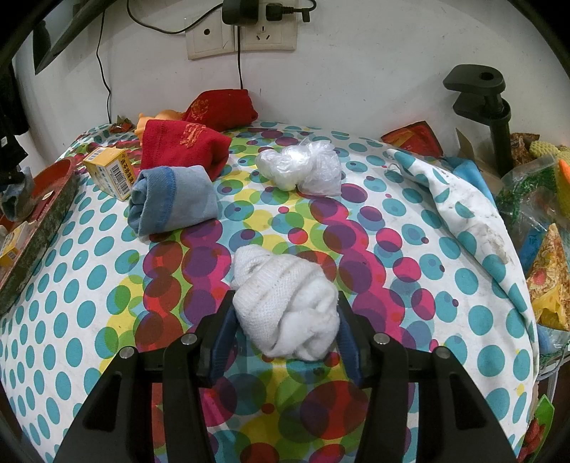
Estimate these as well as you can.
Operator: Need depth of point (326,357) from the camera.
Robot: approximately 10.7 cm
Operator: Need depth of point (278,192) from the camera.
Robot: approximately 19.3 cm
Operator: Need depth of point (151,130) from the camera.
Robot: approximately 18.5 cm
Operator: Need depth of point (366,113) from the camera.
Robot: approximately 24.9 cm
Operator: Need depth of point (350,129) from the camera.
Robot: approximately 27.6 cm
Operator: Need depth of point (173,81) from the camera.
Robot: approximately 26.9 cm
